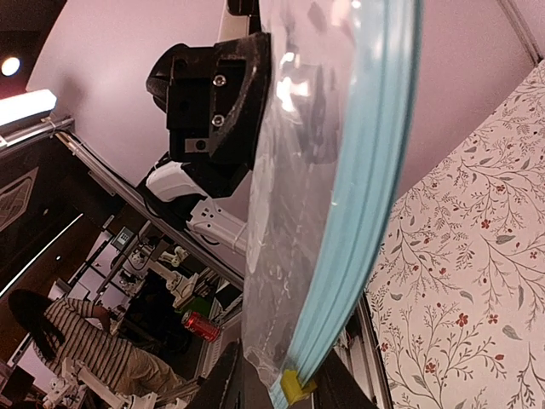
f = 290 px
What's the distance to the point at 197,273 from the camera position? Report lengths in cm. 136.9 centimeters or so.
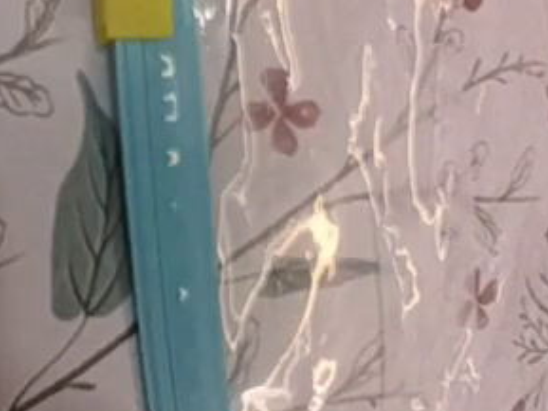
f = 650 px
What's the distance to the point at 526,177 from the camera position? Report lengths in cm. 14.3 centimeters or so.
